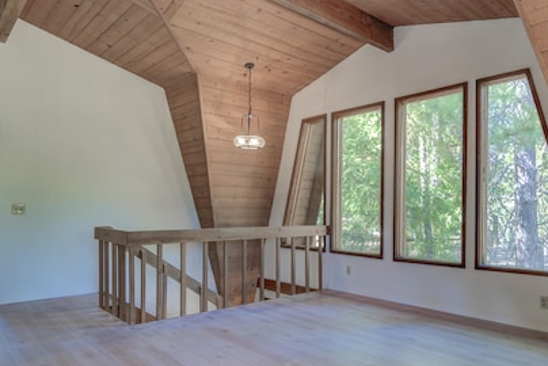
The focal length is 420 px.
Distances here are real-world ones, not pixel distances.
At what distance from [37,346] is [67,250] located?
2090 millimetres

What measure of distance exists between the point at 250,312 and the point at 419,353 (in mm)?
2008

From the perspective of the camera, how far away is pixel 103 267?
4935 millimetres

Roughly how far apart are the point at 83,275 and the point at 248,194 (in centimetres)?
240

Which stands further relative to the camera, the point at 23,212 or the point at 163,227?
the point at 163,227

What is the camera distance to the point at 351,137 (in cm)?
557

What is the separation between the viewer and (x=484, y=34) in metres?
4.01

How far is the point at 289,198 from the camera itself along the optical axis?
631 cm

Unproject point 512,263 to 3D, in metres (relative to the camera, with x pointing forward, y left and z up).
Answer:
(3.74, -2.27, -0.77)

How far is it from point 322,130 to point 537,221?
10.6 ft

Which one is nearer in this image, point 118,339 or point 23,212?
point 118,339

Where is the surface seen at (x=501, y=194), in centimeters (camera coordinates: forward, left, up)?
(387, -221, -11)

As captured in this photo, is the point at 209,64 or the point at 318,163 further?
the point at 318,163

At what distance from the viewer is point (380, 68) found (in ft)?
16.8

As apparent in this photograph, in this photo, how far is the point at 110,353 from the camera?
3.35m

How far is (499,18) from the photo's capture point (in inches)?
152

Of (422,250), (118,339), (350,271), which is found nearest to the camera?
(118,339)

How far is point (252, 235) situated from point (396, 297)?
1.86 meters

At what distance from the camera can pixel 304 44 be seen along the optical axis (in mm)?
5054

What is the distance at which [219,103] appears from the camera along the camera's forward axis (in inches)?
219

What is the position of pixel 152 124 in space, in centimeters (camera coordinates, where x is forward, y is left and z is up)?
(617, 164, 80)

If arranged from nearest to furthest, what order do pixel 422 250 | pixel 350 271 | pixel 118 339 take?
pixel 118 339, pixel 422 250, pixel 350 271

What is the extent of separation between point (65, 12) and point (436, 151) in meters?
4.25
